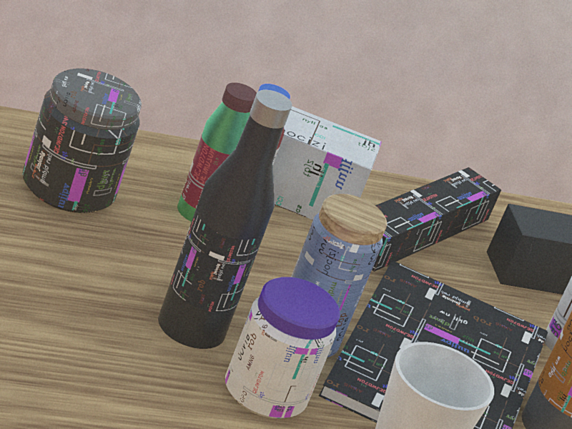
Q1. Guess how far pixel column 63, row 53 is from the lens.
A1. It's roughly 2.16m from the lens.

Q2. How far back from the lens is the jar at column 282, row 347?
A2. Roughly 1.53m.

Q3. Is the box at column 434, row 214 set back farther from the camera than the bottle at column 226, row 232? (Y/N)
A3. Y

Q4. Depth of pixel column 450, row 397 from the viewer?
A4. 1.55m or so.

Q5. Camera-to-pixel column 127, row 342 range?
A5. Roughly 1.60m.

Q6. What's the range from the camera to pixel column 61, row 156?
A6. That's 1.70m.

